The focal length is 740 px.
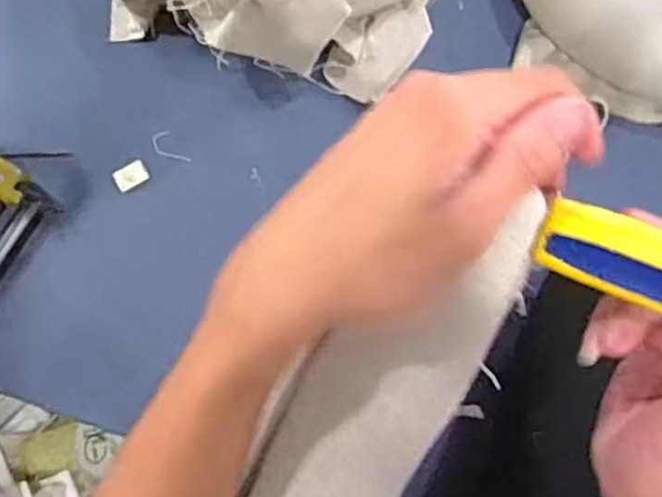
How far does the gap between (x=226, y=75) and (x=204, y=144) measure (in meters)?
0.10

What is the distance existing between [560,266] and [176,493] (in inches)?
6.88

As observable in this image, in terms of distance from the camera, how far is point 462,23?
92.0cm

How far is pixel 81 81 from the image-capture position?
881 mm

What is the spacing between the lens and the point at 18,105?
86.9 centimetres

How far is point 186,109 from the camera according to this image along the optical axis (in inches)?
34.23

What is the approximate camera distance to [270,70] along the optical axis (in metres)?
0.87

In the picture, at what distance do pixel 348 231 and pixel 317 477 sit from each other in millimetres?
116

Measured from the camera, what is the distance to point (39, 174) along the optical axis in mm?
834

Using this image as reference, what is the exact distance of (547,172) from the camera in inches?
10.06

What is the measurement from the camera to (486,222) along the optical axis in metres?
0.25

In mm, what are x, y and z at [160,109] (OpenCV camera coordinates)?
(-204, -167, 869)

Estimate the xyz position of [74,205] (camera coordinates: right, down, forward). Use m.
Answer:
(-0.286, -0.051, 0.827)

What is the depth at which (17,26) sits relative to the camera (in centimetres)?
90.3

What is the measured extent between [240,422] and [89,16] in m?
0.76

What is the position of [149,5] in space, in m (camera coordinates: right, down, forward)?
(-0.221, -0.296, 0.875)
